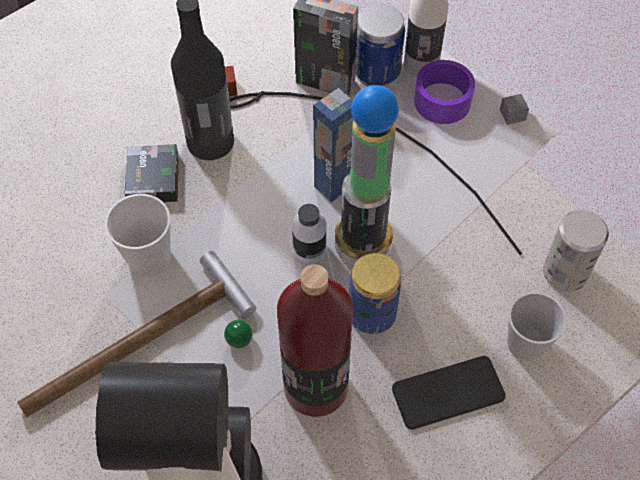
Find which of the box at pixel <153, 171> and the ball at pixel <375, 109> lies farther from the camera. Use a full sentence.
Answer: Between the ball at pixel <375, 109> and the box at pixel <153, 171>, the one that lies farther from the camera is the box.
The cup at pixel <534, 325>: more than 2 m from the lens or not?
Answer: nope
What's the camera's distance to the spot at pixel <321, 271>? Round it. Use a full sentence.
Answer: The depth at the spot at pixel <321, 271> is 1.0 m.
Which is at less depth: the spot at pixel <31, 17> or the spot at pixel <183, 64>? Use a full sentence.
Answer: Of the spot at pixel <31, 17> and the spot at pixel <183, 64>, the one in front from the camera's view is the spot at pixel <183, 64>.
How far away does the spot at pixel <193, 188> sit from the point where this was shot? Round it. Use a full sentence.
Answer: Relative to the camera, the spot at pixel <193, 188> sits at a depth of 1.5 m.
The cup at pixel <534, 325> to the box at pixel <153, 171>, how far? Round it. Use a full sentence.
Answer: The segment joining the cup at pixel <534, 325> and the box at pixel <153, 171> has a length of 0.6 m.
